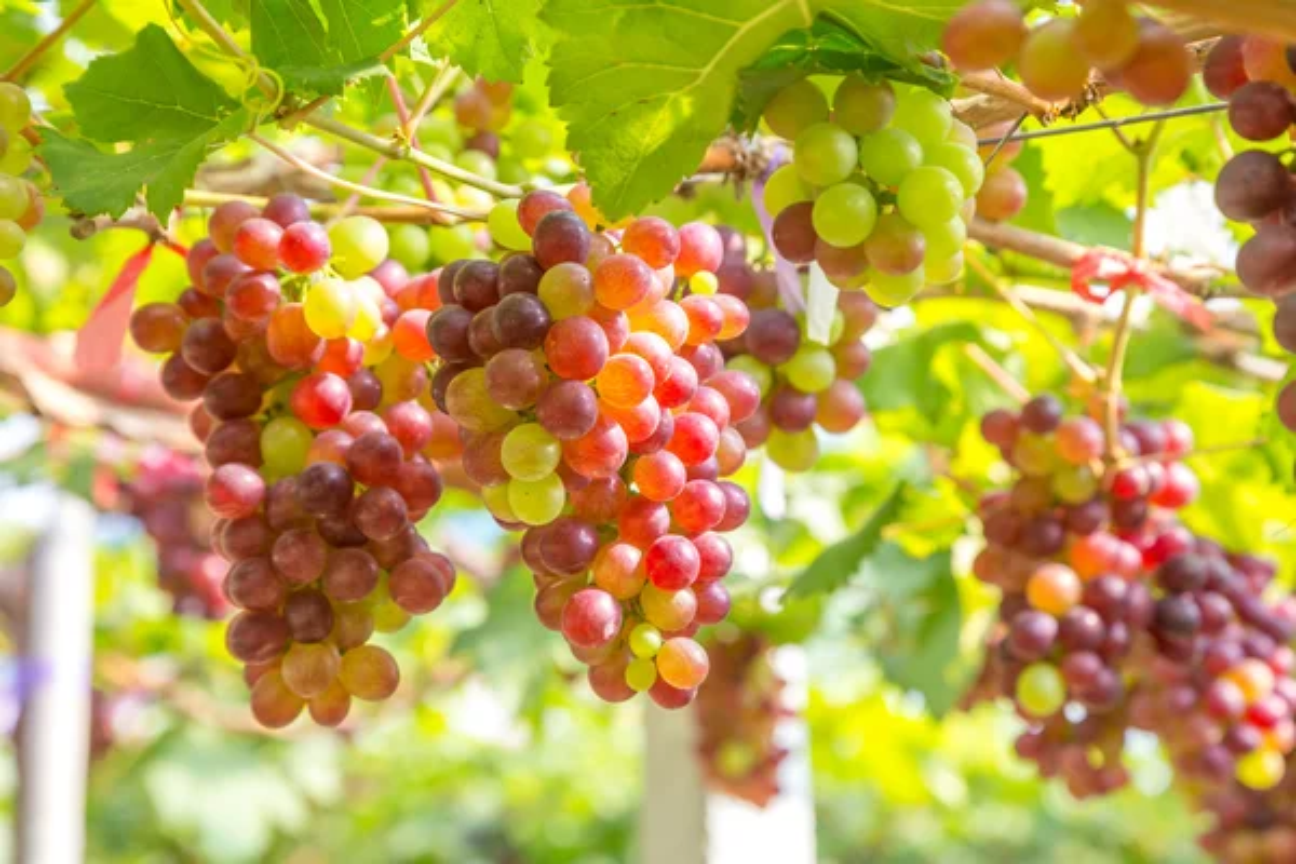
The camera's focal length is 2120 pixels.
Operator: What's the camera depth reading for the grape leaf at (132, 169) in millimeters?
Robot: 747 mm.
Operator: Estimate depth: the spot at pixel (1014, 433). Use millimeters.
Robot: 1052 mm.
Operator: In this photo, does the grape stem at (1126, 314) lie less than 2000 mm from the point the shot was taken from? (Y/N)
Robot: Y.
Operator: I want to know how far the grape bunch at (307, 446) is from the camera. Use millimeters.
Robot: 789 mm.
